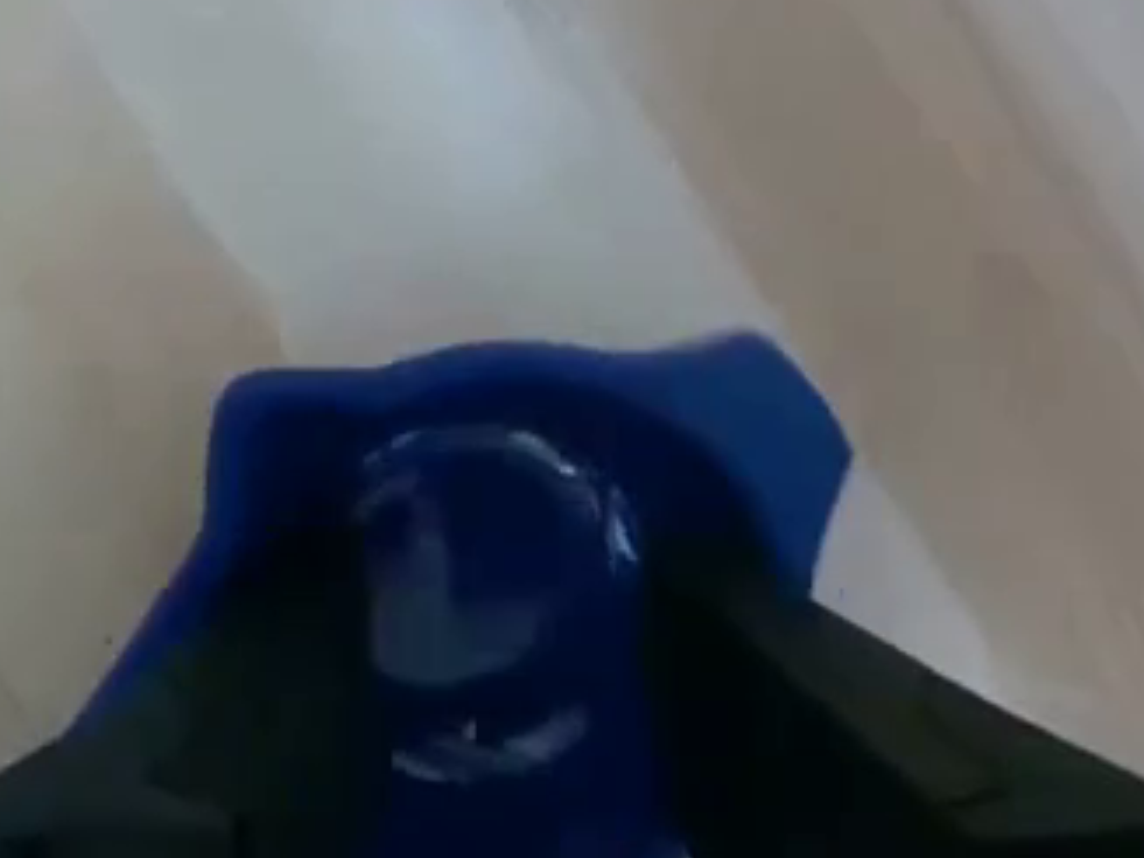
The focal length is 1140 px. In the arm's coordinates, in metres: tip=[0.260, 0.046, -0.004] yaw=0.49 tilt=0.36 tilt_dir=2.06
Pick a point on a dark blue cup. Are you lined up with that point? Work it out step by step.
Dark blue cup: pixel (495, 621)
Going straight down, the gripper lands at: (516, 578)
Error right in the image ≈ -0.003 m
Error up in the image ≈ -0.002 m
Image right, in the arm's axes = (cos(yaw), sin(yaw)) = (cos(0.49), sin(0.49)) = (0.882, 0.471)
Image up, in the arm's axes = (-sin(yaw), cos(yaw)) = (-0.471, 0.882)
Move = error right * image right + error up * image up = -0.003 * (0.882, 0.471) + (-0.002) * (-0.471, 0.882) = (-0.002, -0.003) m
Goal = tip + move = (0.260, 0.046) + (-0.002, -0.003) = (0.258, 0.043) m
Distance to move = sqrt((-0.002)^2 + (-0.003)^2) = 0.004 m
Lined up (within 0.02 m)? 0.004 < 0.02, so yes
